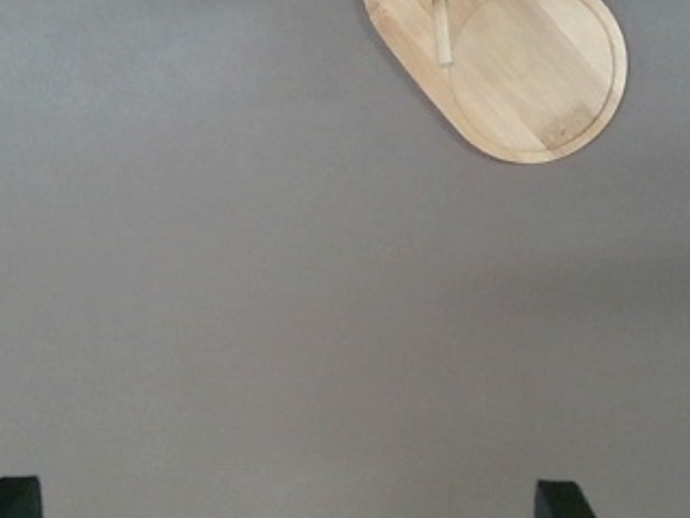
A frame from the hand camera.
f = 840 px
viewer distance to the rack at (495, 11): 23.2 in
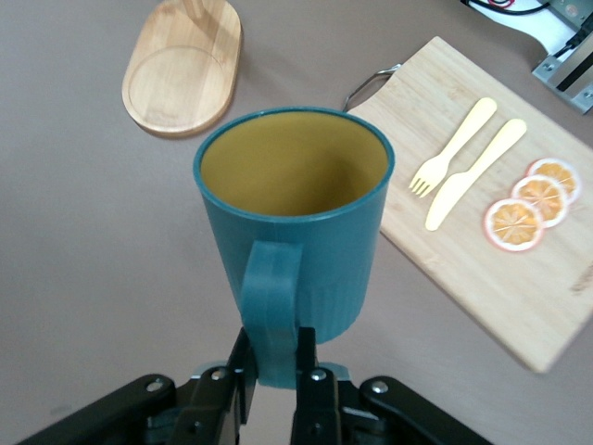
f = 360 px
viewer distance to the spot at (535, 375): 13.8 in
